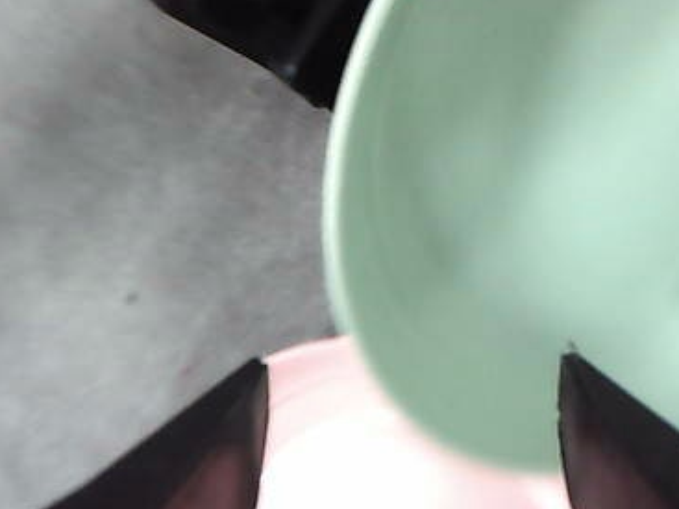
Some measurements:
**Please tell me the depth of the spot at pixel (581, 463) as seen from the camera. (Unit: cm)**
10.6 centimetres

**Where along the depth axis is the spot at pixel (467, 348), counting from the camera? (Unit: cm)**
22.2 centimetres

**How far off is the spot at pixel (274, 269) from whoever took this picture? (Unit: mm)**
359 millimetres

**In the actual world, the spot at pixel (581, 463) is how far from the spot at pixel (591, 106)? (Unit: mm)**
140 millimetres

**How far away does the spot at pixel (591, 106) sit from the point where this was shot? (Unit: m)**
0.222 metres

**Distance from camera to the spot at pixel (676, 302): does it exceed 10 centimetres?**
yep

